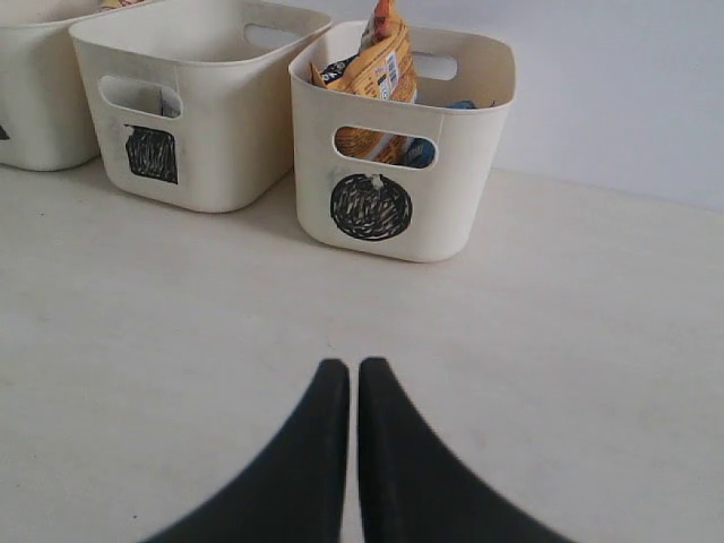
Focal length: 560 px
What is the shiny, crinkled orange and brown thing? A snack bag
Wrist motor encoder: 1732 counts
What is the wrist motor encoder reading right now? The wrist motor encoder reads 1732 counts.
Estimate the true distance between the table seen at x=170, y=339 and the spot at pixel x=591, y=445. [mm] approx. 277 mm
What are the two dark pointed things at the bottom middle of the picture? They look like the fingers of the gripper.
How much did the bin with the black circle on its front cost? I can't tell the price of that bin from a photo.
